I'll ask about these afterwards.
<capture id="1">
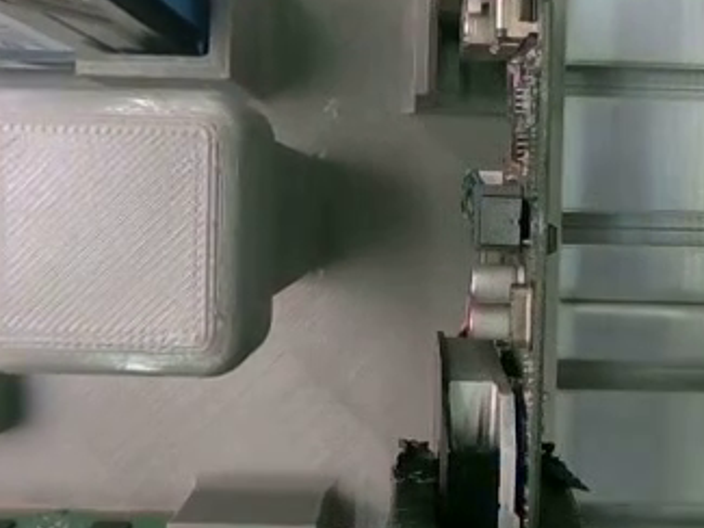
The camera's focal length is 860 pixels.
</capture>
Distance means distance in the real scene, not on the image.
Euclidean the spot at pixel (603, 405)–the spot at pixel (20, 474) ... 6.1 in
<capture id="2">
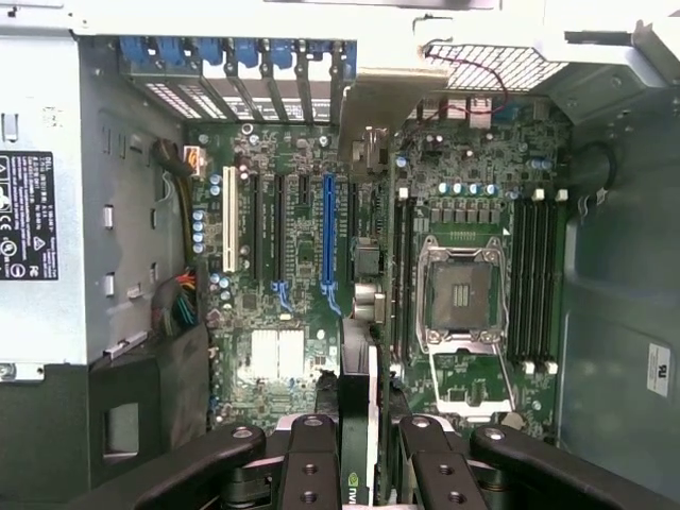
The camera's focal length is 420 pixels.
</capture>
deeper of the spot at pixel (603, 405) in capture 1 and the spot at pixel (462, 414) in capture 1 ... The spot at pixel (603, 405) in capture 1
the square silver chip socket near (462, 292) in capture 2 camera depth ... 14.3 in
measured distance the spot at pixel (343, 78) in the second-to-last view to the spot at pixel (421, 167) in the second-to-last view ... 1.2 in
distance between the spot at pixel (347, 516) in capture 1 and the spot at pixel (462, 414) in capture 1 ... 4.3 in
